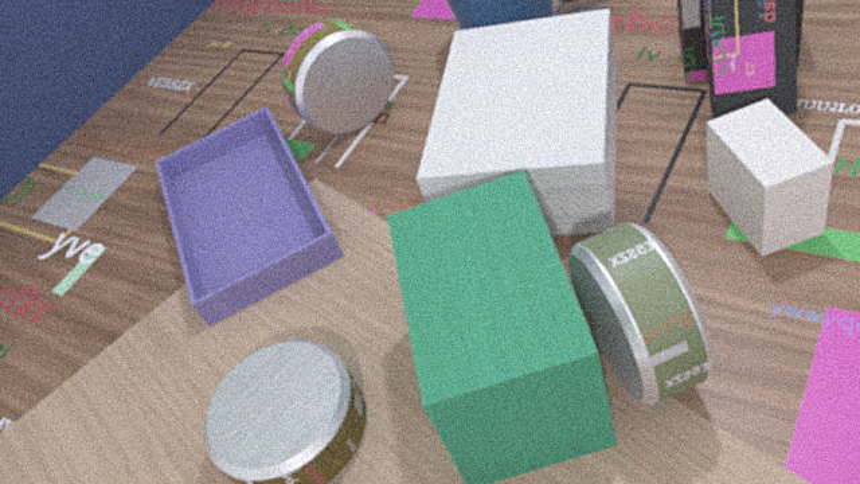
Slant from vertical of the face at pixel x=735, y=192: 0 deg
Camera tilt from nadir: 45 deg
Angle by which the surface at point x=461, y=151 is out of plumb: 90 deg
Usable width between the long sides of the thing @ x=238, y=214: 9.6 centimeters
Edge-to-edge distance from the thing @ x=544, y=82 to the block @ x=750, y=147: 5.6 centimeters
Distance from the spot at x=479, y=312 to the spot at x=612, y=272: 6.3 centimeters
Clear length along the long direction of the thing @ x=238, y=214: 17.5 centimeters
